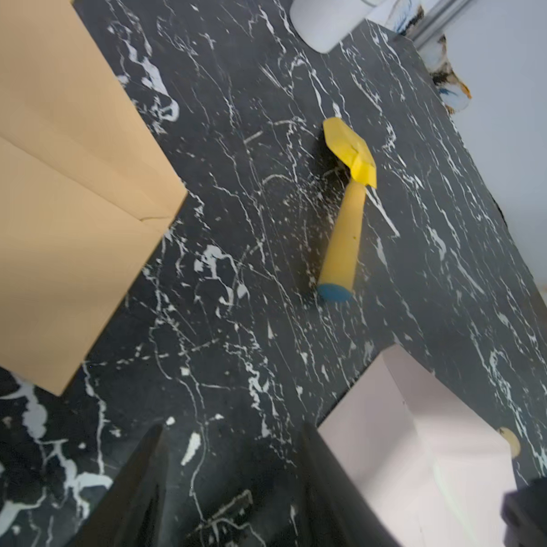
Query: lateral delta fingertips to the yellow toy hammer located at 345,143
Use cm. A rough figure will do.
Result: 10cm right
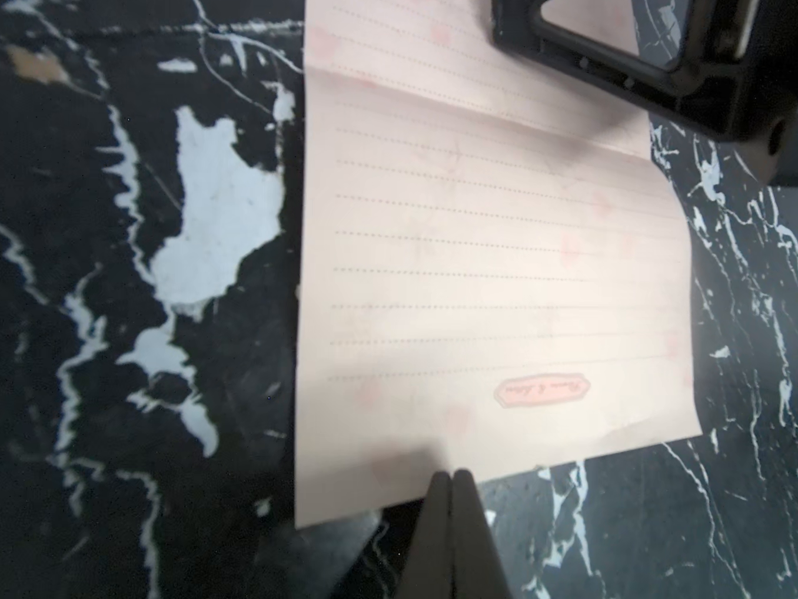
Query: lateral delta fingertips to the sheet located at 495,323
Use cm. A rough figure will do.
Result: 1cm right
